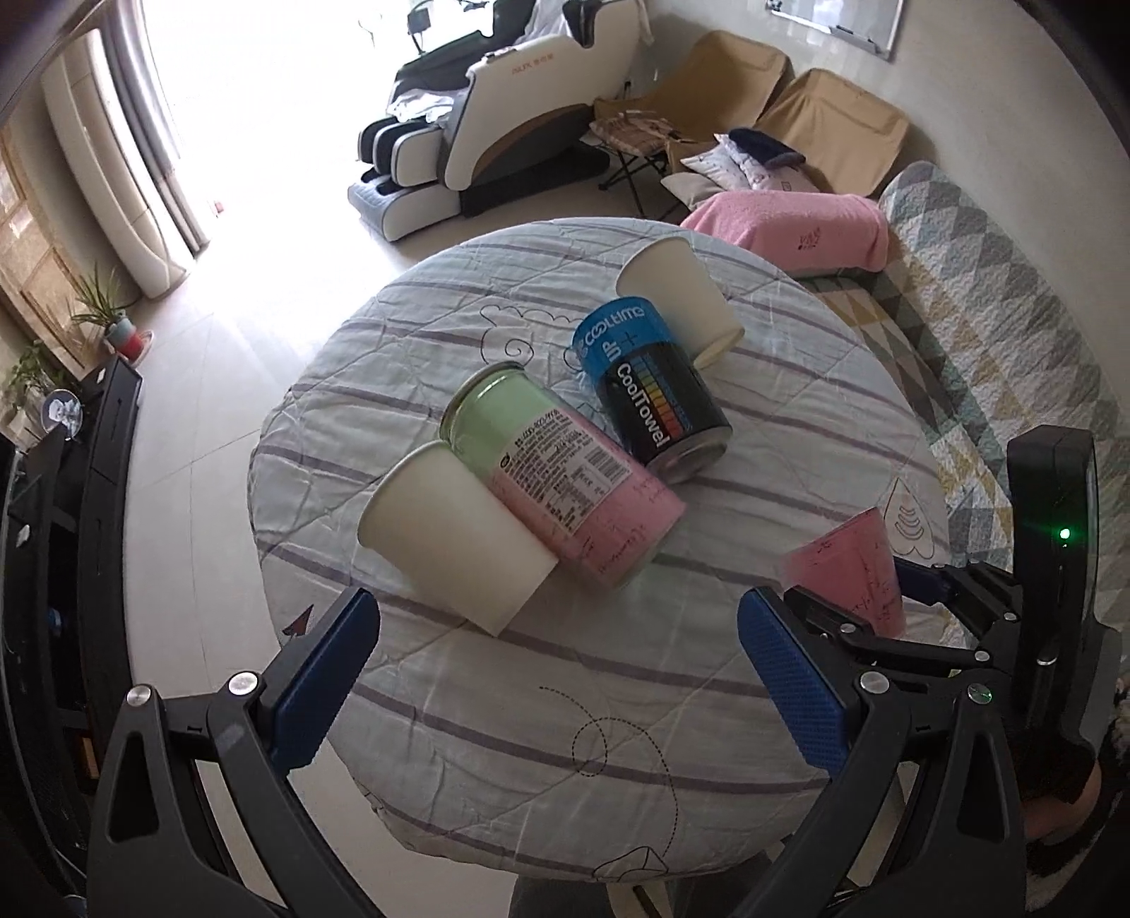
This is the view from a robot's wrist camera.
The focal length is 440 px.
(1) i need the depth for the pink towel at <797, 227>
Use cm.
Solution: 74.7 cm
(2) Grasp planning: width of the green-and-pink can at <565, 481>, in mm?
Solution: 62 mm
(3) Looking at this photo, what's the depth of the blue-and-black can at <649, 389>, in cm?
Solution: 24.5 cm
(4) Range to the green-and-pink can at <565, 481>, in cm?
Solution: 20.9 cm
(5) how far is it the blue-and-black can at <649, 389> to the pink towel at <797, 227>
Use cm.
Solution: 84.7 cm
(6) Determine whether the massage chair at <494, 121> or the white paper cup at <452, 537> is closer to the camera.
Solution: The white paper cup
